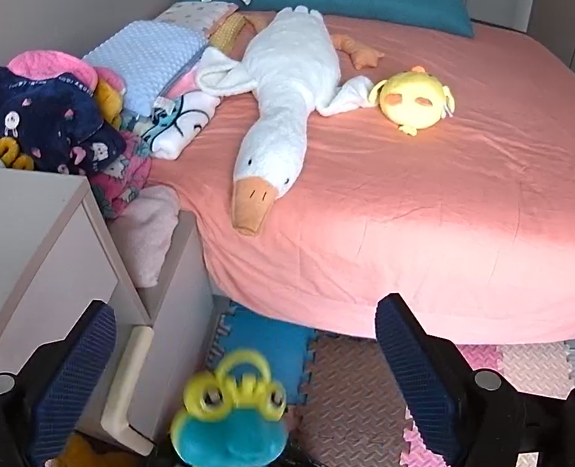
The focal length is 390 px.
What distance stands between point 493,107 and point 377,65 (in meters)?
0.41

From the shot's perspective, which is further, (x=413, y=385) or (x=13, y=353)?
(x=13, y=353)

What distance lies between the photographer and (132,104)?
763 mm

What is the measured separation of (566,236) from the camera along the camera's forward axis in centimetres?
73.8

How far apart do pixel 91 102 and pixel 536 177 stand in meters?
1.02

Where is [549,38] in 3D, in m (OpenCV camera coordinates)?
(2.017, -1.370, 2.129)

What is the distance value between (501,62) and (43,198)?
1663mm

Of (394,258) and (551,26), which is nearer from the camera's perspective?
(394,258)

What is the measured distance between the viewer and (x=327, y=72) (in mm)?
952

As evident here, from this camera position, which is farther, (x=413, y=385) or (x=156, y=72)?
(x=156, y=72)

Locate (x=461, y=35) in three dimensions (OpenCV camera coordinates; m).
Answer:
(0.842, -0.892, 1.506)

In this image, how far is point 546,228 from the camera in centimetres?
74.4

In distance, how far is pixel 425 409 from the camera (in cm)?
8.8

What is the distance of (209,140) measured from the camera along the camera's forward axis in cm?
86.8

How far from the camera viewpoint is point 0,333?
26.4 cm

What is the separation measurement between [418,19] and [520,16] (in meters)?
2.68

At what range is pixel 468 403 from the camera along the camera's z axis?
0.08m
